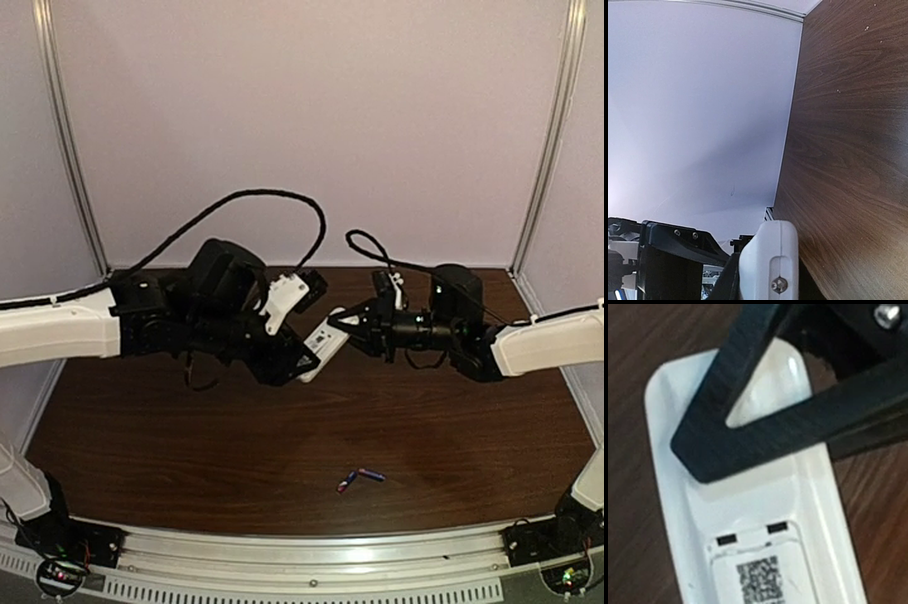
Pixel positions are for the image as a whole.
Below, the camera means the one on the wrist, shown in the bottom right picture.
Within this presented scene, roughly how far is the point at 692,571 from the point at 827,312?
0.282 feet

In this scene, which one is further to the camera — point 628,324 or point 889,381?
point 628,324

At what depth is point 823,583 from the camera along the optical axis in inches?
4.38

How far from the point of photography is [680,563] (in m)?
0.120

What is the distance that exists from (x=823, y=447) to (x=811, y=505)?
1.6cm

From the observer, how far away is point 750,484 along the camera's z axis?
0.118 m

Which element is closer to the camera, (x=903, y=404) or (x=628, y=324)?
(x=903, y=404)

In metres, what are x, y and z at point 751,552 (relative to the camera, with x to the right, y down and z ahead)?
(-0.002, 0.024, 0.113)

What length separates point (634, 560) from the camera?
0.327 metres

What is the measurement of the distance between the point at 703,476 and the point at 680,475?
0.035ft

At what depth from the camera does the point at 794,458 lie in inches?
4.64

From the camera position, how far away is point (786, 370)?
4.87 inches

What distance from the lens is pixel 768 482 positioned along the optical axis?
0.385 feet

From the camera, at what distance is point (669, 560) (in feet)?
1.065

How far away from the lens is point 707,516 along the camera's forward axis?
0.385ft

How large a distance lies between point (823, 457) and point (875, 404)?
0.072 ft

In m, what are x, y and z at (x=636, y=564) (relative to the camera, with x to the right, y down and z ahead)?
(-0.090, 0.079, 0.325)

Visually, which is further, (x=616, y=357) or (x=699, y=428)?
(x=616, y=357)

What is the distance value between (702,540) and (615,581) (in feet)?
0.769

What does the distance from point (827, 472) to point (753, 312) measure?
4.6cm

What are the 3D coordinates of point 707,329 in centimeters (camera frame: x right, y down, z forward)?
(-4.9, -11.8, 42.9)
